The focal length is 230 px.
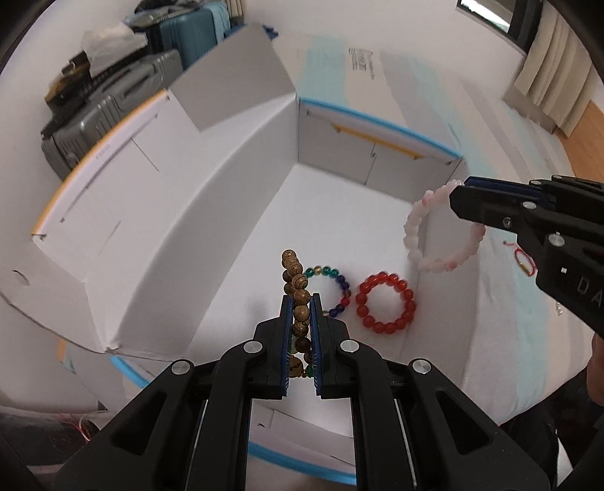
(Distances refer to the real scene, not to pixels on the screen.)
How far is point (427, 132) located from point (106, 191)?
2.261ft

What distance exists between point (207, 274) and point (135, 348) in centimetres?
10.7

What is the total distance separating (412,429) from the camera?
0.050 meters

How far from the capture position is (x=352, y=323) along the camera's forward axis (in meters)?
0.241

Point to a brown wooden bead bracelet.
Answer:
[294, 277]

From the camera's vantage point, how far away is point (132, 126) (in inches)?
10.43

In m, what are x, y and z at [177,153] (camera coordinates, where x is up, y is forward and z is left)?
(0.167, 0.346, 0.219)

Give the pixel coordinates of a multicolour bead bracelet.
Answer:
(336, 289)

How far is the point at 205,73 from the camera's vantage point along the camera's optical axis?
25.9cm

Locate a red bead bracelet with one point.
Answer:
[387, 302]

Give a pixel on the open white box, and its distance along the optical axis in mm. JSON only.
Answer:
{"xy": [211, 212], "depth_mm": 195}

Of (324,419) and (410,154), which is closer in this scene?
(324,419)

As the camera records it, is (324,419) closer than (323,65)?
Yes

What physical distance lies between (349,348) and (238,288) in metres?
0.202

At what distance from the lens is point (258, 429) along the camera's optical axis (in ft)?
0.436

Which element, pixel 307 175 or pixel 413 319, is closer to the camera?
pixel 413 319

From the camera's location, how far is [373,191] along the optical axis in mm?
335

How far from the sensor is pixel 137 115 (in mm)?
266

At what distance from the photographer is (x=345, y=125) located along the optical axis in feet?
0.871

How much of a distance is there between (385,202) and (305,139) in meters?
0.149

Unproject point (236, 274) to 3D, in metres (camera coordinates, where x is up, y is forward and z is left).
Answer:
(-0.030, 0.266, 0.076)
